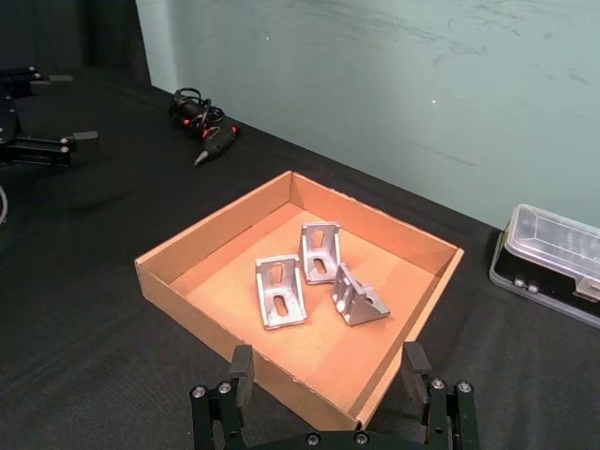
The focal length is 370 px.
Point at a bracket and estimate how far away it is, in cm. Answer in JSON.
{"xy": [272, 285], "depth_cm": 31.1}
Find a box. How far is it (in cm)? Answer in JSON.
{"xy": [330, 369], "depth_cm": 26.8}
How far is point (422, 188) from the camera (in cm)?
77.0
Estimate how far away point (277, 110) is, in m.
0.904
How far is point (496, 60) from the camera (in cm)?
58.8
